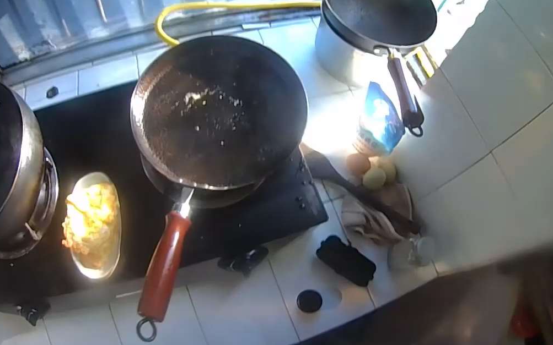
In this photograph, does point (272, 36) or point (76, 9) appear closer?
point (76, 9)

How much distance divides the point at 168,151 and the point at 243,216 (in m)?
0.170

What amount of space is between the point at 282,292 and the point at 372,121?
1.131 feet

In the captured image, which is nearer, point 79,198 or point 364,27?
point 79,198

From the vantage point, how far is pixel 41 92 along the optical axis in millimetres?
641

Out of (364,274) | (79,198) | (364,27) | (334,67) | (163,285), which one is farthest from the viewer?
(334,67)

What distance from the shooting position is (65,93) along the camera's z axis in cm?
64.8

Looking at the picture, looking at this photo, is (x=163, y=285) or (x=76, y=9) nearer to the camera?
(x=163, y=285)

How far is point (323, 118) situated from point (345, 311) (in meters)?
0.397

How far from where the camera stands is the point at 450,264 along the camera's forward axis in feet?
1.835

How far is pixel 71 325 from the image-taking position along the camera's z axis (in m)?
0.495

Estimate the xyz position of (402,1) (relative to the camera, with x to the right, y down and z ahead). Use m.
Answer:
(0.265, -0.360, 0.618)

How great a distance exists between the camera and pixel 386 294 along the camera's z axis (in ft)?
1.911

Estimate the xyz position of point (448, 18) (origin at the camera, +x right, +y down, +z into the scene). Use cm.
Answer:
(42.2, -37.4, 69.5)

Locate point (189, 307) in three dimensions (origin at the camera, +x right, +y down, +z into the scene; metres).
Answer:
(-0.152, 0.235, 0.542)

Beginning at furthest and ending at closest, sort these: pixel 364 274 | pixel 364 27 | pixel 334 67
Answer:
1. pixel 334 67
2. pixel 364 27
3. pixel 364 274

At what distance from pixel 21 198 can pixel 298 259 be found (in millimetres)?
467

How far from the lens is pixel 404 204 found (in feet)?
2.050

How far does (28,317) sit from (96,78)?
1.721ft

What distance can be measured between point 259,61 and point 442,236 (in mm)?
462

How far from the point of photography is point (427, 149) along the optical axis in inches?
21.19

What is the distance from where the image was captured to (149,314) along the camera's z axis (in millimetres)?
340

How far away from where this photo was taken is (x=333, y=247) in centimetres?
58.0
